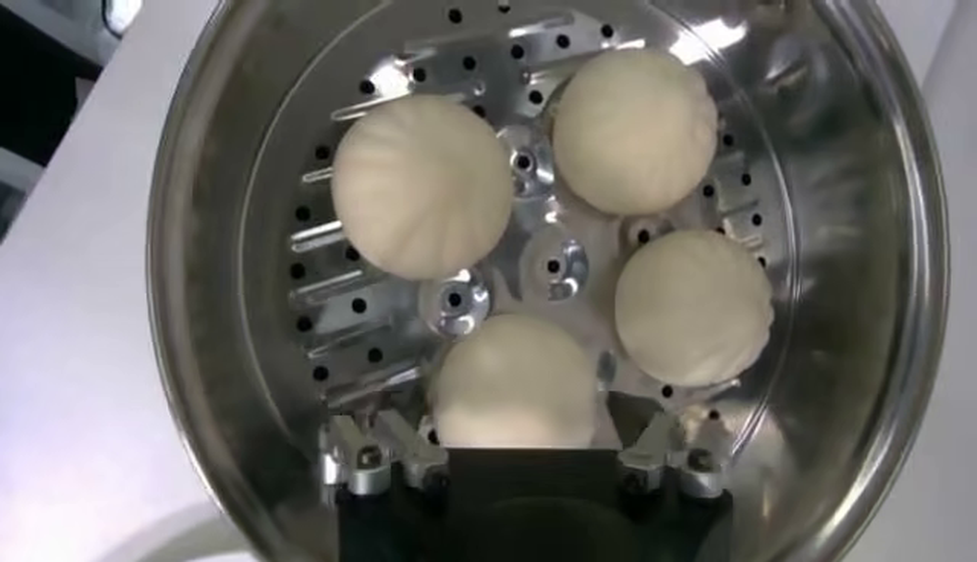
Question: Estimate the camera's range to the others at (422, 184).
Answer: 18.0 cm.

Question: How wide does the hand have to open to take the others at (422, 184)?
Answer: 6.9 cm.

